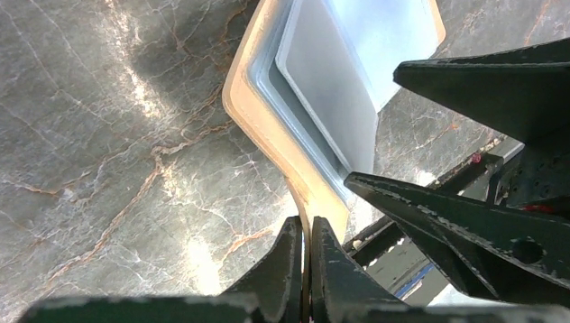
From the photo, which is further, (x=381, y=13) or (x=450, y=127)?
(x=450, y=127)

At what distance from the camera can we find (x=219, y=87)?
0.547ft

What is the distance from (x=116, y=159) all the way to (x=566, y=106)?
0.183 m

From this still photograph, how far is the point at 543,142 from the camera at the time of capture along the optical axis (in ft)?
0.584

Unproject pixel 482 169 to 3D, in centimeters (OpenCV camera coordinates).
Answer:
(19.2, 0.7, 36.4)

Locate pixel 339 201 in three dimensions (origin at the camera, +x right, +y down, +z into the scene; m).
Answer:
(0.025, 0.018, 0.174)

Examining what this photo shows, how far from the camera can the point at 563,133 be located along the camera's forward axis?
0.544 feet

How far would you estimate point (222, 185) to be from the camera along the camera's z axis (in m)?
0.183

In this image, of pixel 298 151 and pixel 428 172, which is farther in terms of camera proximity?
pixel 428 172

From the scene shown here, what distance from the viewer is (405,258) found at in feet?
1.059

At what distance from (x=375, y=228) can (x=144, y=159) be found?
0.183 metres

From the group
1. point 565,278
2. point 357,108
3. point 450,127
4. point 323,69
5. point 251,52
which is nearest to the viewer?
point 565,278

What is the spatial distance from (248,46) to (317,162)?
5.4 cm

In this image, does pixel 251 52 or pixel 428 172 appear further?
pixel 428 172

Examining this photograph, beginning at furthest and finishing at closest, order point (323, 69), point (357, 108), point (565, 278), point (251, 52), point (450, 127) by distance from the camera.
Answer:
point (450, 127) → point (357, 108) → point (323, 69) → point (251, 52) → point (565, 278)

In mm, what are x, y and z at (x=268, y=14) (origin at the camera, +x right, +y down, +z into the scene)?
(-6, -55, 149)

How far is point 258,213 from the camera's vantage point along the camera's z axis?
203 millimetres

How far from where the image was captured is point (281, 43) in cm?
14.4

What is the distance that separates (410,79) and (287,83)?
7.6 centimetres

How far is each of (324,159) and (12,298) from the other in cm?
12.6

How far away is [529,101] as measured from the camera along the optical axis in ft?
0.539

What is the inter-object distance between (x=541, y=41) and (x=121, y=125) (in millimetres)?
381

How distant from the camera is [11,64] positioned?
123 millimetres
